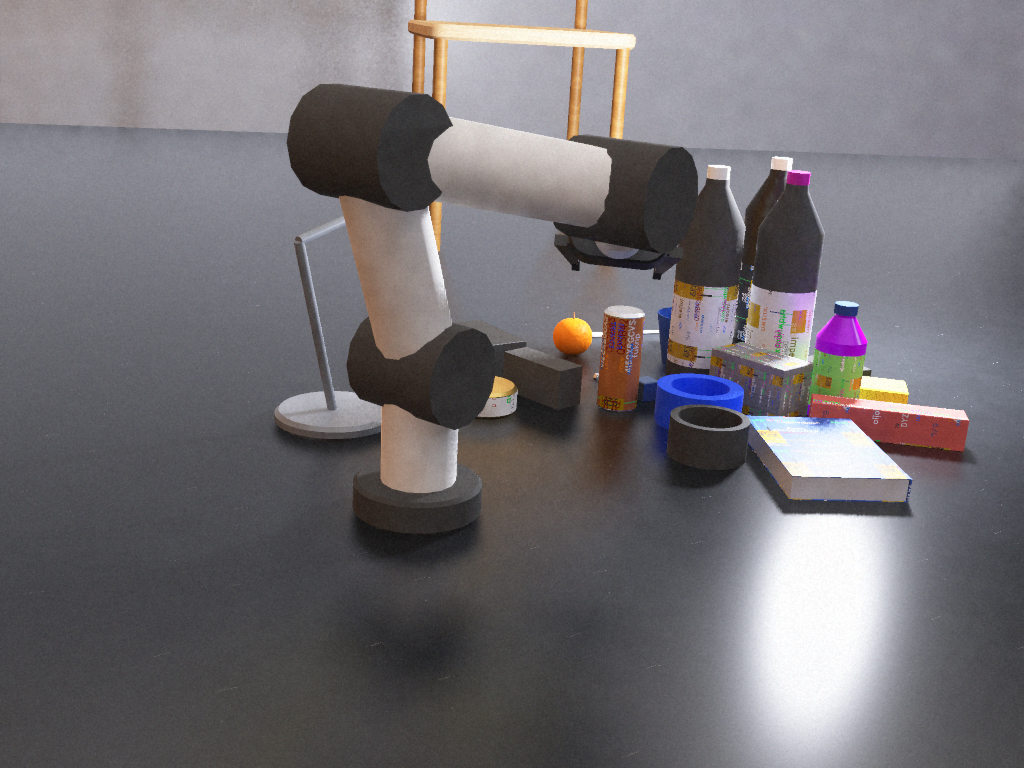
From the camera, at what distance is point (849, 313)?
1524mm

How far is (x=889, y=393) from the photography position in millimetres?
1612

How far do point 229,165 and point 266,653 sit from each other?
282.5 centimetres

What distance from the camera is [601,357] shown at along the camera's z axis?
153.5 cm

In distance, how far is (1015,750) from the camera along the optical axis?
86.2 centimetres

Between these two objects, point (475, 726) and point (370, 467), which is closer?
point (475, 726)

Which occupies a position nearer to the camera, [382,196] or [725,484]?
[382,196]

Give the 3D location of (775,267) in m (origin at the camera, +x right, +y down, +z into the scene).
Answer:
(0.352, -0.156, 1.571)

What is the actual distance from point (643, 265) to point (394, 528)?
0.395 metres

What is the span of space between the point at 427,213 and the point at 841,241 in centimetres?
202.2

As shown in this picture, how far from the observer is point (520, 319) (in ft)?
6.488

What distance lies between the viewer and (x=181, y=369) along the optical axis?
5.295 feet

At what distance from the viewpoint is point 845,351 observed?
1.521 meters

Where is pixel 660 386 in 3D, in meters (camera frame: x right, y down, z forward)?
(0.190, 0.003, 1.502)

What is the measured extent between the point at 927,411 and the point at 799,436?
19.8 centimetres

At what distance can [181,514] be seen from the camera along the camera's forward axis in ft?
3.833

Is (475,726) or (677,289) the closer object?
(475,726)
